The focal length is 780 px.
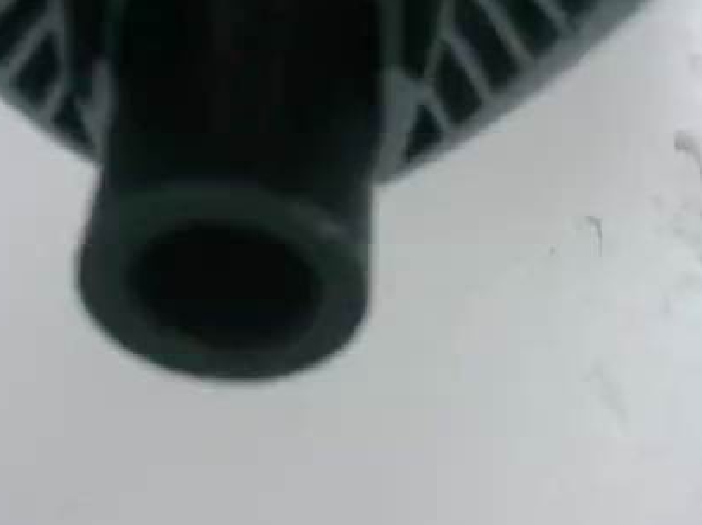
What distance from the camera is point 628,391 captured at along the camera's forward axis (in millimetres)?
248

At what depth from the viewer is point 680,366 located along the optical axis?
0.801 feet

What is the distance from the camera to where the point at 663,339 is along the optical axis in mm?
242

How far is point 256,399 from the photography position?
0.261 metres

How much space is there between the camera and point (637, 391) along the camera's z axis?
248 millimetres

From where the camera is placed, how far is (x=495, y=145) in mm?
232
